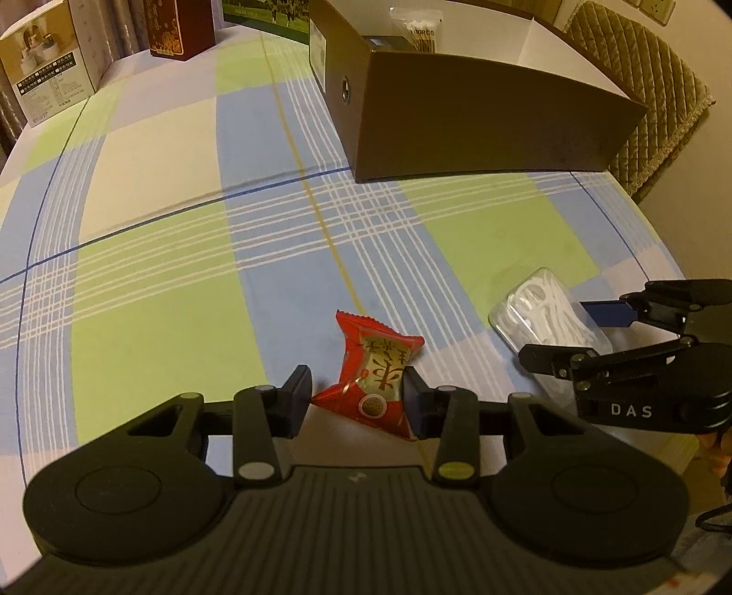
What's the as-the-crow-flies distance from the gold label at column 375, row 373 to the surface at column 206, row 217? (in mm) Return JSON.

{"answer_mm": 191}

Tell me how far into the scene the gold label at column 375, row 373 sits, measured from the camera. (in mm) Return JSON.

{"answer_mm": 144}

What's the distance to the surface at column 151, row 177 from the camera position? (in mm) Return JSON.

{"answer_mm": 266}

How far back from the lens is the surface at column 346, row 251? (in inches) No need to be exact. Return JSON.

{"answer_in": 10}

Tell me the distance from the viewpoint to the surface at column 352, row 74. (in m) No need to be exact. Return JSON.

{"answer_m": 0.22}

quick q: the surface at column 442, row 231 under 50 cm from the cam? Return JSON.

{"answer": true}

